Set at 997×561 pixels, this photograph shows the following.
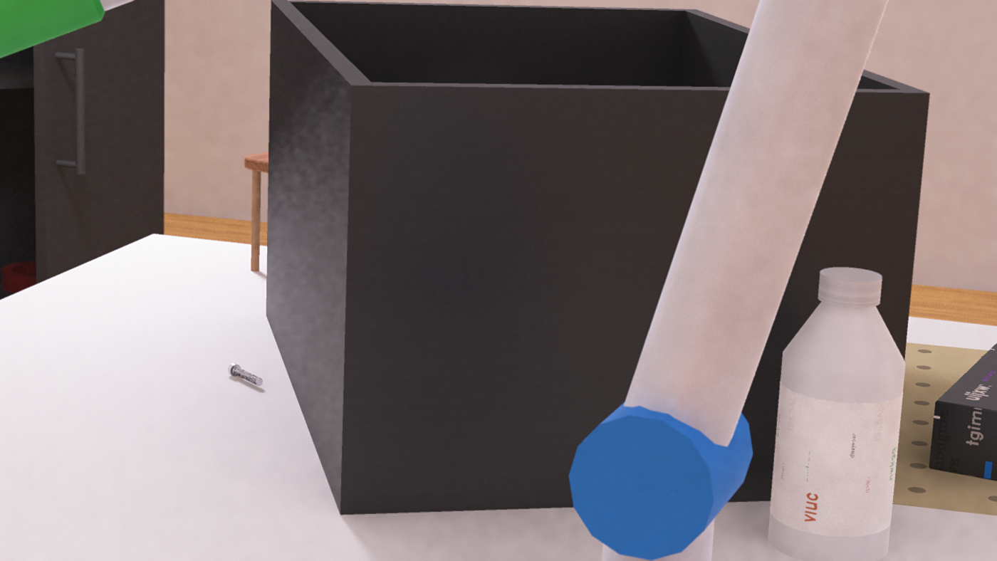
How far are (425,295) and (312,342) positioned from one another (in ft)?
0.482

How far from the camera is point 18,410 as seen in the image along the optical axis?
115.4 cm

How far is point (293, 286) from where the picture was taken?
1215 mm

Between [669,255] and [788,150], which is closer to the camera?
[788,150]

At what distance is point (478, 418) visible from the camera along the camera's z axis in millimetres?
1010

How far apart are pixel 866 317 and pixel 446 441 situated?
0.221 meters

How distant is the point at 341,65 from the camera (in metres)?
1.023

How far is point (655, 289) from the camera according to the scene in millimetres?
1013

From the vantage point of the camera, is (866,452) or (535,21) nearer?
(866,452)

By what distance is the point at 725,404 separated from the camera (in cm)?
75.0

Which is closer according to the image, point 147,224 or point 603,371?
point 603,371

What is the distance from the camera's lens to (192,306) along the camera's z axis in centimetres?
140.3

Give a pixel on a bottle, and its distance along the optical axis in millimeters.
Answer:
(837,426), 954 millimeters

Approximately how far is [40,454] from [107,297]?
1.148ft

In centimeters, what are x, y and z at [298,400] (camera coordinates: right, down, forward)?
(-12.1, 7.2, 119.3)

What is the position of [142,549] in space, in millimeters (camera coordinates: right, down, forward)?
(-171, 129, 951)

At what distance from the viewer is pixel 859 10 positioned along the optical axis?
0.700m
